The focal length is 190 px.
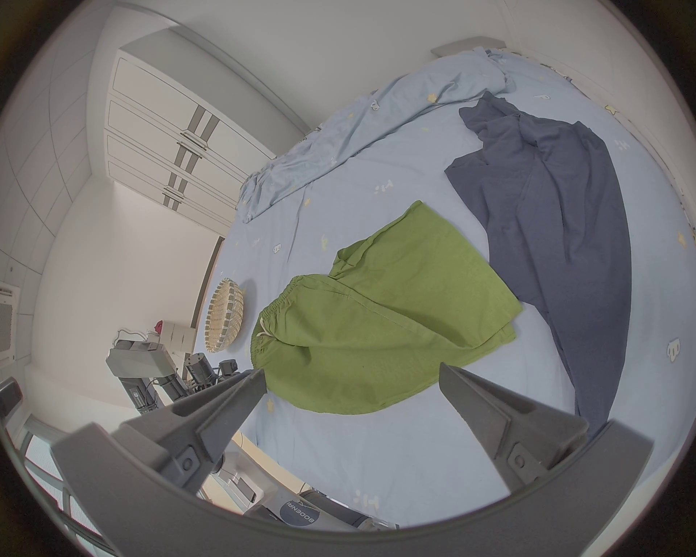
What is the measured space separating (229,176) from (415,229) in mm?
1625

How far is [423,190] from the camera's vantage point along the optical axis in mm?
352

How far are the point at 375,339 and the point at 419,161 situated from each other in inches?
15.90

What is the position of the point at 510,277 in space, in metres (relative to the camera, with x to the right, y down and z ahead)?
(0.219, -0.001, 0.203)

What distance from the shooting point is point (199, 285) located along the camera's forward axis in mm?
2828

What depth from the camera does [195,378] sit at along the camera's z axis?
13.03 inches

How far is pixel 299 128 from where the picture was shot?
134.3 cm

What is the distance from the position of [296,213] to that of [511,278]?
0.63m

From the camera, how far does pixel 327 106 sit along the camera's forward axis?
1.17 m

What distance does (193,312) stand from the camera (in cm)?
269.3

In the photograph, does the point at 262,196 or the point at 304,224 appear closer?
the point at 304,224

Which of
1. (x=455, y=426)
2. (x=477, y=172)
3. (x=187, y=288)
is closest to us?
(x=455, y=426)

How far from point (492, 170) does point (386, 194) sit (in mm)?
228

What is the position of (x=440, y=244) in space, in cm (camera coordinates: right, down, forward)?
(15.4, -5.5, 28.6)

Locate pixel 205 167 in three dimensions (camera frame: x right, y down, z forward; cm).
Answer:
(-114.3, -89.9, 115.2)

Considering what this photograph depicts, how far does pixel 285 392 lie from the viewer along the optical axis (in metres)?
0.31

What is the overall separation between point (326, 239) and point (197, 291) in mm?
3494

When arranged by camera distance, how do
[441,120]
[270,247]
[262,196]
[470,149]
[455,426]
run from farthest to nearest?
1. [262,196]
2. [270,247]
3. [441,120]
4. [470,149]
5. [455,426]

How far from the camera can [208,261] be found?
2994 mm

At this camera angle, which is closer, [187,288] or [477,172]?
[477,172]

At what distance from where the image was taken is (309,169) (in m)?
0.67

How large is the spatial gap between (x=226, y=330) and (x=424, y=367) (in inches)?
22.08

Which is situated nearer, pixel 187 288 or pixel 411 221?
pixel 411 221
